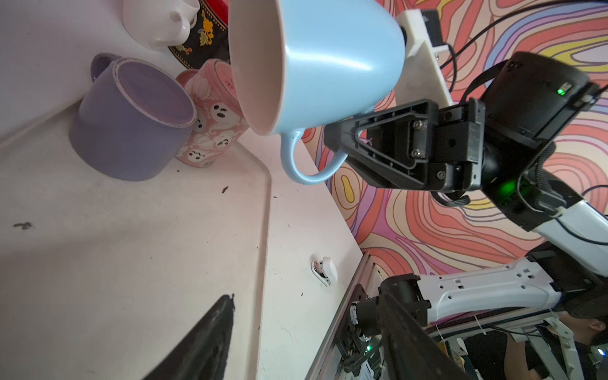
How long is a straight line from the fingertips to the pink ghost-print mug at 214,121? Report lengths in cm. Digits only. 23.5
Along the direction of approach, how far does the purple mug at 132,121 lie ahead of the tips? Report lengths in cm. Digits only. 12.7
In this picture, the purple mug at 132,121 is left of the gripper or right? left
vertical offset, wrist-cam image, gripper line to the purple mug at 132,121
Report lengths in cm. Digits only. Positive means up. 5.3
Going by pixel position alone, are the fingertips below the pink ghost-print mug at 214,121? yes
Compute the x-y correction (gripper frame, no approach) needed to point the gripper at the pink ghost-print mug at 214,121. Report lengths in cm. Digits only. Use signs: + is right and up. [-10.8, 3.8]
